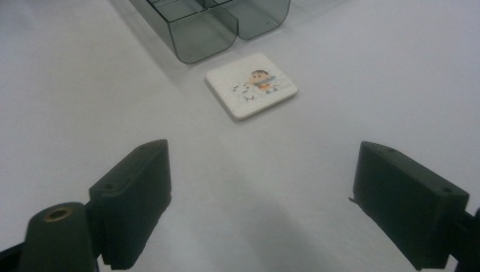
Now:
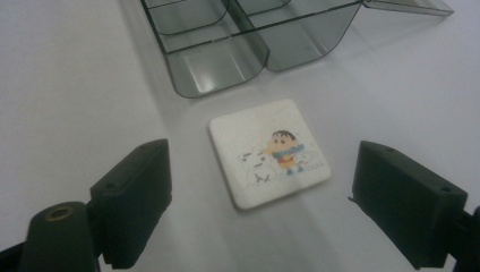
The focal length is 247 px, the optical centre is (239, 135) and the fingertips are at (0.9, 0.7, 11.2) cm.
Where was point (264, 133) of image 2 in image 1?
[245, 73]
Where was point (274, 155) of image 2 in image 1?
[255, 84]
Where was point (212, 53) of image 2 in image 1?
[198, 24]
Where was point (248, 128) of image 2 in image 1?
[233, 72]
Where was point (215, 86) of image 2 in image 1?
[204, 53]
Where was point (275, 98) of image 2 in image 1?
[249, 55]
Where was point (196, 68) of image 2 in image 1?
[189, 37]
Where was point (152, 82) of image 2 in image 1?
[157, 62]
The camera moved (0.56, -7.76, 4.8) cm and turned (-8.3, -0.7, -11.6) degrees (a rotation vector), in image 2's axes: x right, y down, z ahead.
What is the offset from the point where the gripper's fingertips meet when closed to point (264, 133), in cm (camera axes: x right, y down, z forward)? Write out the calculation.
Same point in image 1: (245, 73)
Lens distortion: small
Corrected for the turn = (245, 73) rotated by (8.3, 0.7, 11.6) degrees = (265, 36)
Shift in y = 36 - 133 = -97 px
Pixels from centre = 36 - 135 = -99 px
Depth = (focal length × move down - pixels from centre × move ahead) / shift = (247 × (-7.76) - (-99) × 4.8) / (-97) = (-1916.72 - (-475.2)) / (-97) = -1441.52 / (-97) = 14.9 cm
Right of the camera = (x - centre x) × depth / focal length = (264 - 239) × 14.9 / 247 = 1.5 cm
Down from the camera = (y - centre y) × depth / focal length = (133 - 135) × 14.9 / 247 = -0.1 cm
From the fingertips = (right, down, depth) - fingertips = (1.5, -0.1, 14.9) - (0.9, 0.7, 11.2) = (0.6, -0.8, 3.7) cm
Is that point where the fingertips would close? no
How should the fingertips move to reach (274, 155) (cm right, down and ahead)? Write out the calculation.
Same point in image 1: (255, 84)
Lens distortion: small
Corrected for the turn = (255, 84) rotated by (8.3, 0.7, 11.6) degrees = (273, 50)
Shift in y = 50 - 155 = -105 px
Pixels from centre = 50 - 135 = -85 px
Depth = (focal length × move down - pixels from centre × move ahead) / shift = (247 × (-7.76) - (-85) × 4.8) / (-105) = (-1916.72 - (-408)) / (-105) = -1508.72 / (-105) = 14.4 cm
Right of the camera = (x - centre x) × depth / focal length = (274 - 239) × 14.4 / 247 = 2.0 cm
Down from the camera = (y - centre y) × depth / focal length = (155 - 135) × 14.4 / 247 = 1.2 cm
From the fingertips = (right, down, depth) - fingertips = (2.0, 1.2, 14.4) - (0.9, 0.7, 11.2) = (1.1, 0.5, 3.2) cm
Is that point where the fingertips would close? no
